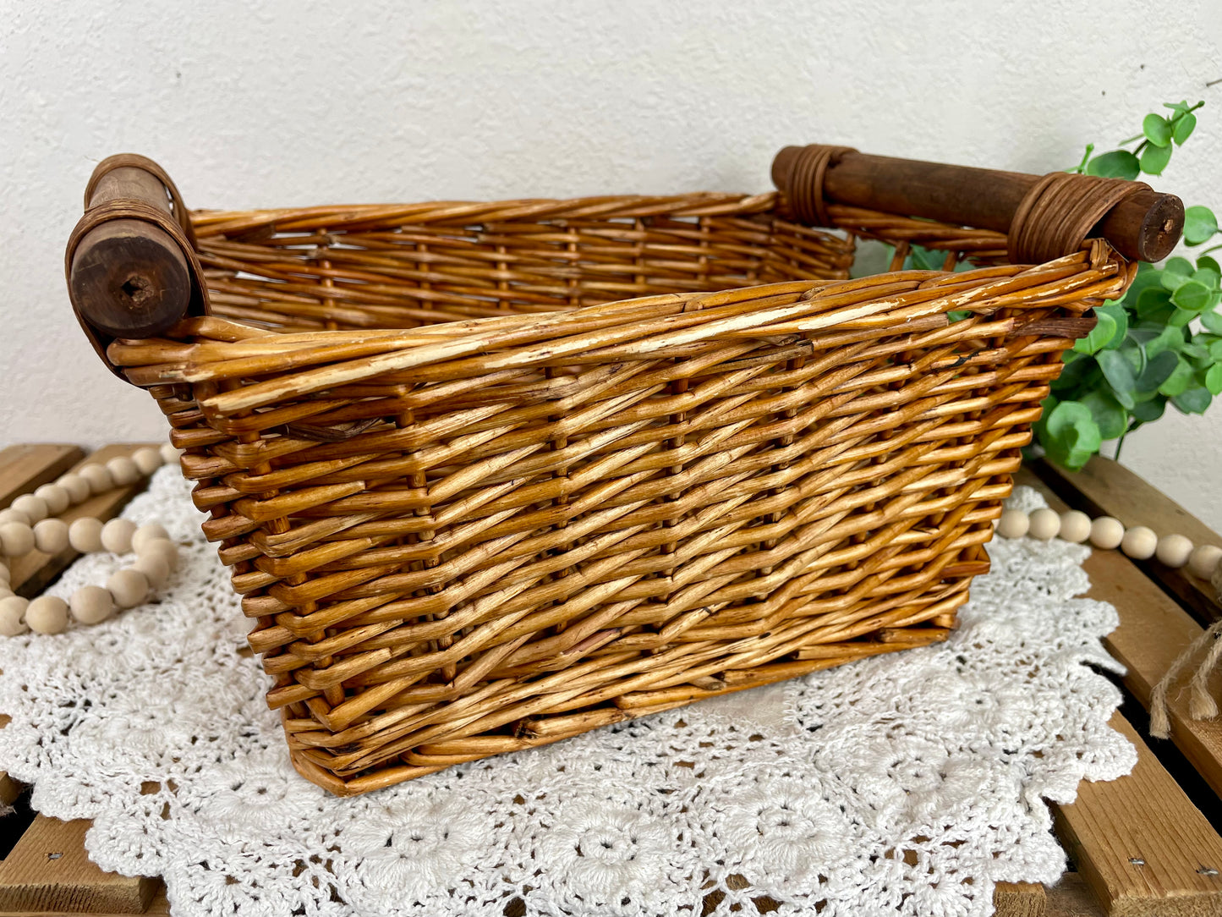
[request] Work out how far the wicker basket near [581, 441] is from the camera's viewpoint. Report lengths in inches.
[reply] 15.6
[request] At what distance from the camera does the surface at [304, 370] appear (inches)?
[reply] 13.9
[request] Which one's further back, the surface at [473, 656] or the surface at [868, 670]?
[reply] surface at [868, 670]
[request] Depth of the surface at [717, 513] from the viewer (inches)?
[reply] 16.9
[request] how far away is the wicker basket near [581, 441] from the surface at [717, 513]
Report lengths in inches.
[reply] 2.5
